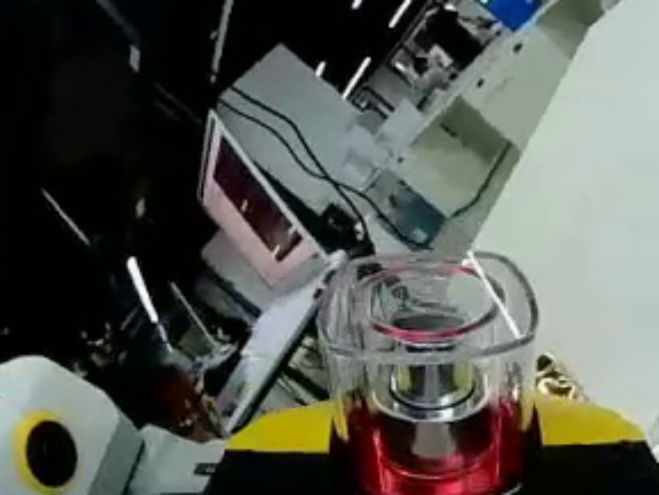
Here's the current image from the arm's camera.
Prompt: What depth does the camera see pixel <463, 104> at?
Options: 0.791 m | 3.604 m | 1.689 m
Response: 3.604 m

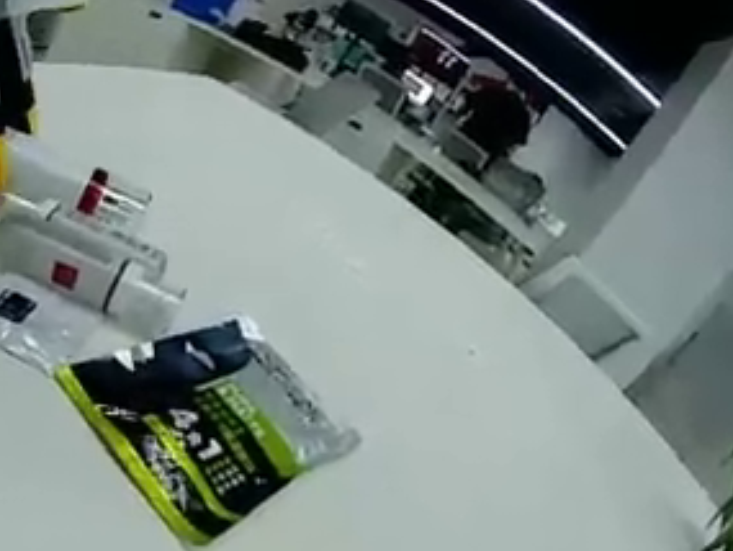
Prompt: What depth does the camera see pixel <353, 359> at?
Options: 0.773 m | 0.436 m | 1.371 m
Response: 0.436 m

